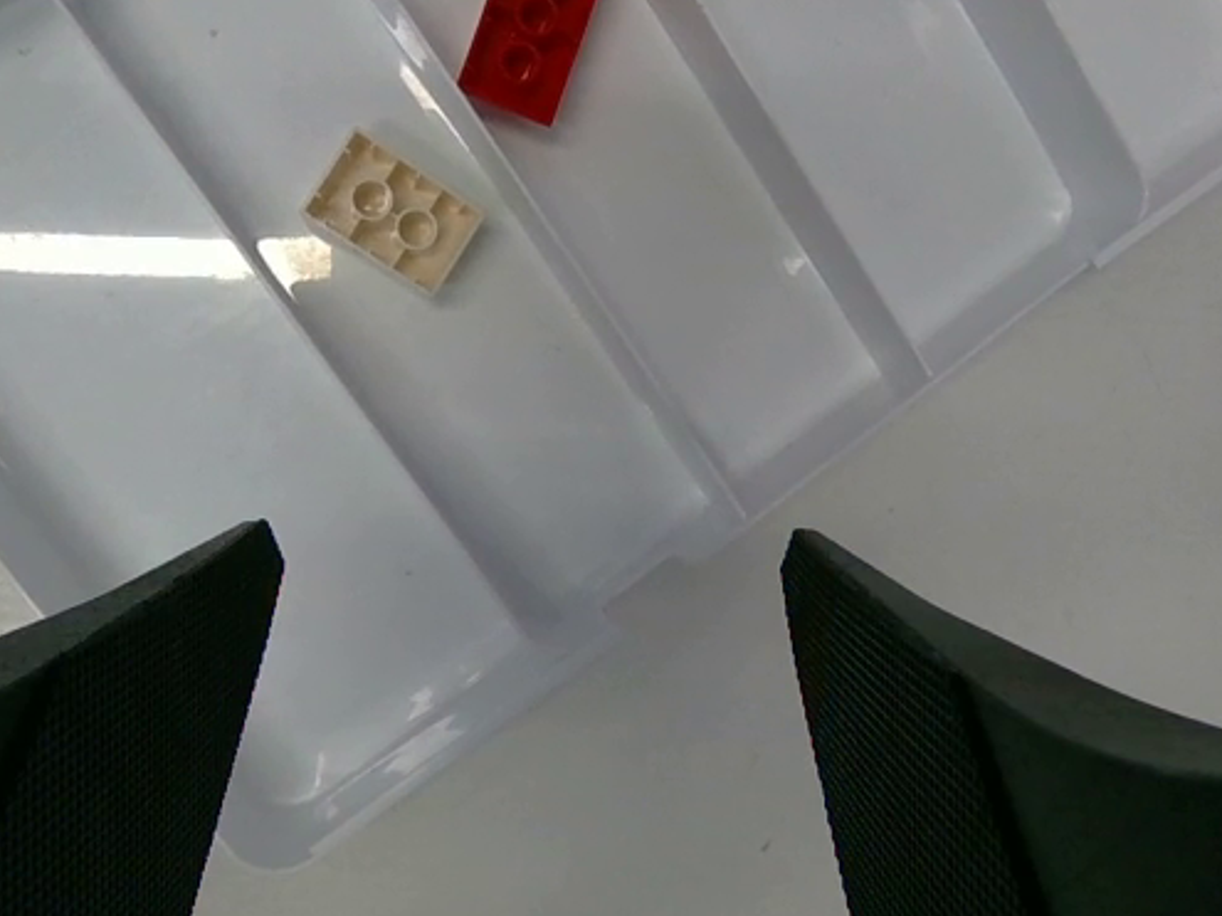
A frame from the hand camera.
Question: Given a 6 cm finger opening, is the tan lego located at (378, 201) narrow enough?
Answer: yes

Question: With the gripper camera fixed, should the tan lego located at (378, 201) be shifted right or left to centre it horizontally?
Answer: right

